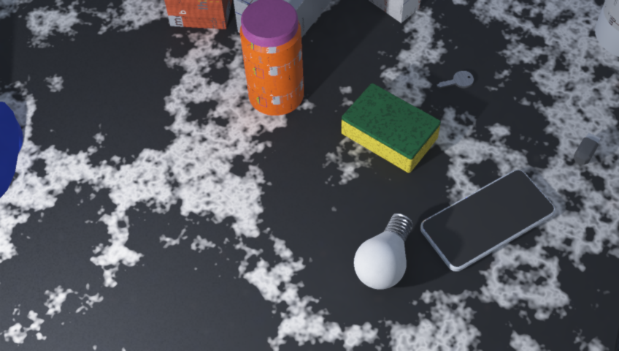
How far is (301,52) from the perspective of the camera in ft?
3.18

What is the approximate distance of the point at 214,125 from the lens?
102.9cm

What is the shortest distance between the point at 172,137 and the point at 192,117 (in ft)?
0.12

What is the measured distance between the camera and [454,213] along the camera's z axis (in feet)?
3.10

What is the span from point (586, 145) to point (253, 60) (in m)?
0.40

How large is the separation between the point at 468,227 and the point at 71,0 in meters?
0.62

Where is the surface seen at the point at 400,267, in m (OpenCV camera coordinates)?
(0.095, 0.096, 0.873)

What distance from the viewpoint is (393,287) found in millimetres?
908

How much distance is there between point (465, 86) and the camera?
1.05 meters

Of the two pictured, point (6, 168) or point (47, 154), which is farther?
point (47, 154)

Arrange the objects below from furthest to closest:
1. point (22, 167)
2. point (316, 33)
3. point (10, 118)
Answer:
point (316, 33)
point (22, 167)
point (10, 118)

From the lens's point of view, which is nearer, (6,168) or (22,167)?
(6,168)

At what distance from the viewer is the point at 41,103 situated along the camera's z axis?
1.05 m

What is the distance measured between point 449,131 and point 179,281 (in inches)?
14.51

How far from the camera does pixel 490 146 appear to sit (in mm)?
1003

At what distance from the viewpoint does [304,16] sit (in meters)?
1.08

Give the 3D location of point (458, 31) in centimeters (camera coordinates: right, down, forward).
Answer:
(19.6, -18.9, 110.2)
